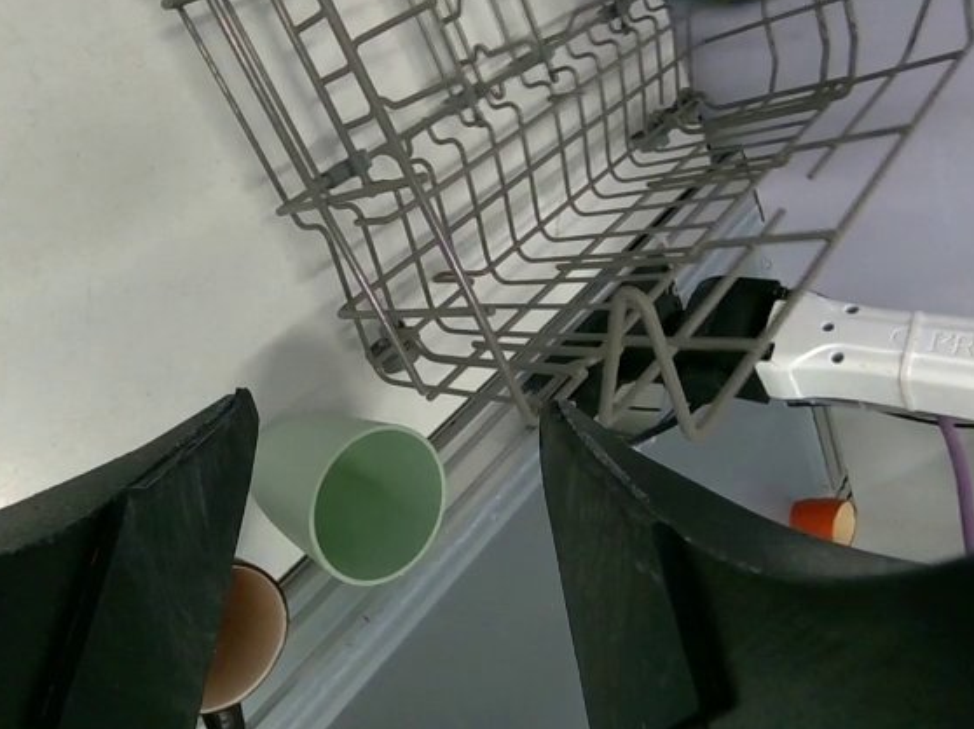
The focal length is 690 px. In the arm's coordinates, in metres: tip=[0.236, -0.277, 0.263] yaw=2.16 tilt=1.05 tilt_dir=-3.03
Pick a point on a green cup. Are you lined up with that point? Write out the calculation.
Green cup: at (349, 485)
Going straight down, the gripper lands at: (106, 361)
Offset right in the image ≈ 0.123 m
Offset up in the image ≈ -0.072 m
Image right, in the arm's axes = (cos(yaw), sin(yaw)) = (cos(2.16), sin(2.16)) = (-0.556, 0.831)
Image up, in the arm's axes = (-sin(yaw), cos(yaw)) = (-0.831, -0.556)
Move = offset right · image right + offset up · image up = 0.123 · (-0.556, 0.831) + (-0.072) · (-0.831, -0.556) = (-0.009, 0.142) m
Target = tip + move = (0.236, -0.277) + (-0.009, 0.142) = (0.227, -0.135) m
Distance to move = √((-0.009)² + 0.142²) = 0.142 m
Lined up (within 0.02 m)? 0.142 ≥ 0.02, so no
